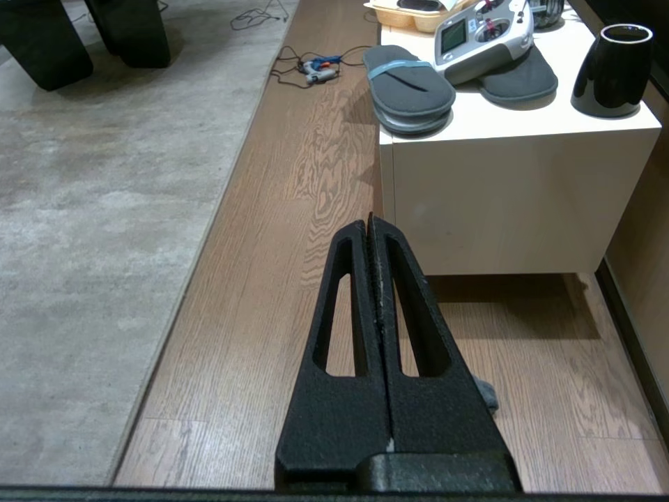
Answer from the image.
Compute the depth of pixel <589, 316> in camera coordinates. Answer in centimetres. It's 87 cm away.
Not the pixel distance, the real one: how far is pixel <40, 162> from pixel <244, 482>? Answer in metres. Best guess: 1.32 m.
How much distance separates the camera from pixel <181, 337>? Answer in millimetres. It's roughly 947 mm from the lens.
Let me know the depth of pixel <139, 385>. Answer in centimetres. Depth: 87 cm.
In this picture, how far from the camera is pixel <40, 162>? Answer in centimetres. The depth is 149 cm.
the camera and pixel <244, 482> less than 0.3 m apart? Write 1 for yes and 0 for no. 0
